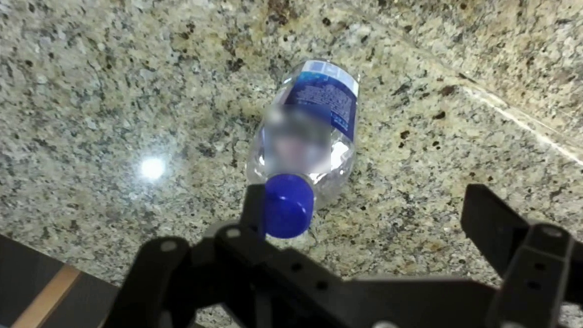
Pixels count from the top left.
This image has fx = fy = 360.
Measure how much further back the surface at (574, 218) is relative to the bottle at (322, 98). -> 0.12 metres
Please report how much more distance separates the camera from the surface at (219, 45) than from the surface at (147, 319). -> 0.25 metres
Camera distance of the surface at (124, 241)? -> 0.50 metres
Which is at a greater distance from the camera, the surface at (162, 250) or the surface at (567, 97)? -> the surface at (567, 97)
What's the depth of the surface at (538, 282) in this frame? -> 0.09 metres
